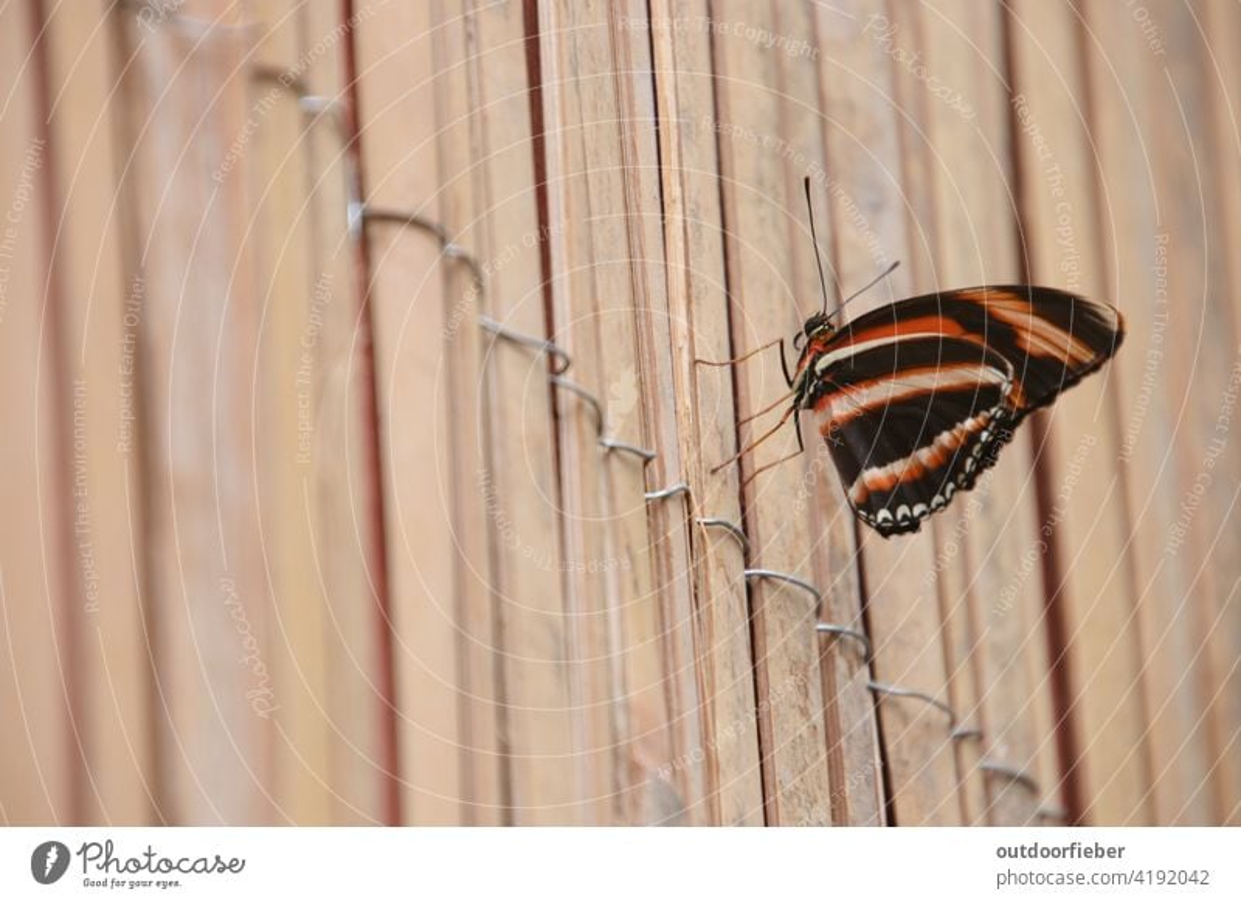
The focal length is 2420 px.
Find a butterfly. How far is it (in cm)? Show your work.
Pixel: (937, 387)
Edge pixels: (763, 467), (1114, 309)
Apparent size = sqrt((1114 - 763)**2 + (467 - 309)**2) = 385 px
Real size ~ 5.0 cm
Distance from the camera = focal length * real size / apparent size = 2420 * 5.0 / 385 = 31.4 cm
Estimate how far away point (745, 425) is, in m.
0.31
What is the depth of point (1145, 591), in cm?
32.7
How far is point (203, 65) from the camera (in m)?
0.28
